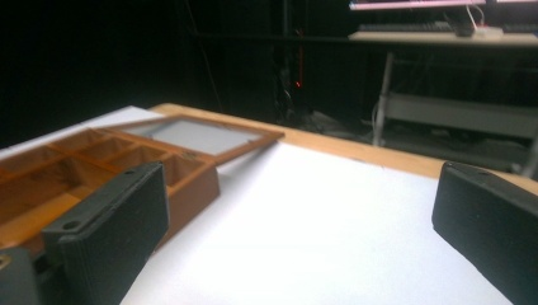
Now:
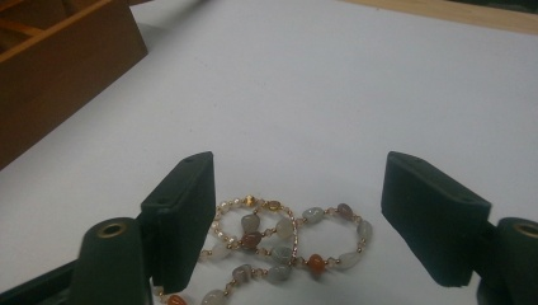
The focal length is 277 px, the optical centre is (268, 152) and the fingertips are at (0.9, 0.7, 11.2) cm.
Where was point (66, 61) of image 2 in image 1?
[177, 205]
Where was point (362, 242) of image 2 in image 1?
out of view
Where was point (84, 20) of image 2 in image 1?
[193, 180]
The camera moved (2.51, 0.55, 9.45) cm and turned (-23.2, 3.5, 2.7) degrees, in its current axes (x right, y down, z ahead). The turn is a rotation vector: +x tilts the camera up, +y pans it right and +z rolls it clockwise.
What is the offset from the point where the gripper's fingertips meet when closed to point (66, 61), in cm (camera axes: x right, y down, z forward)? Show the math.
Same point in image 1: (177, 205)
Lens distortion: small
With the camera's turn undone = (177, 205) rotated by (23.2, -3.5, -2.7) degrees = (157, 96)
Parallax in x = 157 − 66 = 91 px
Pixels from centre = 157 − 268 = -111 px
Depth = (focal length × move right − pixels from centre × move ahead) ÷ parallax = (277 × 2.51 − (-111) × 9.45) ÷ 91 = (695.27 − (-1048.95)) ÷ 91 = 1744.22 ÷ 91 = 19.2 cm
Right of the camera ≈ -14.2 cm
Down from the camera ≈ -6.3 cm
From the fingertips = (right, down, depth) − fingertips = (-14.2, -6.3, 19.2) − (0.9, 0.7, 11.2) = (-15.1, -7.0, 8.0) cm
Is that point where the fingertips would close? no
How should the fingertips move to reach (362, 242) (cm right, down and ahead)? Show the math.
Same point in image 1: out of view, so can't triangulate
Depth by eye ≈ 13.9 cm
Right of the camera = (x − centre x) × depth ÷ focal length = (362 − 268) × 13.9 ÷ 277 = 4.7 cm
Down from the camera = (y − centre y) × depth ÷ focal length = (242 − 152) × 13.9 ÷ 277 = 4.5 cm
From the fingertips = (right, down, depth) − fingertips = (4.7, 4.5, 13.9) − (0.9, 0.7, 11.2) = (3.8, 3.8, 2.7) cm
Is that point where the fingertips would close? no
